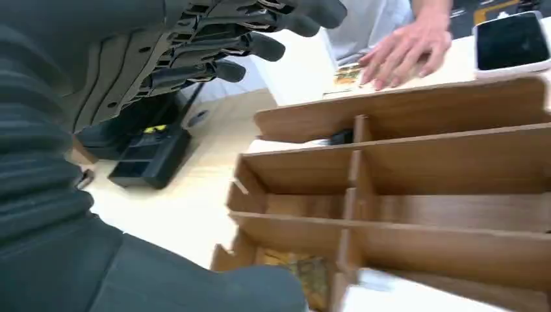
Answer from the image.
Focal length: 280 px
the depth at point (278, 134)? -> 10 in
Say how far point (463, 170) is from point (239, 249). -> 7 in
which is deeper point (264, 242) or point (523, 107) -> point (264, 242)
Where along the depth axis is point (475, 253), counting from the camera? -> 6 in
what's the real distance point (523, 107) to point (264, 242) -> 8 in
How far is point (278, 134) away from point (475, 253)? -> 6 in
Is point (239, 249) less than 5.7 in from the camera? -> nope
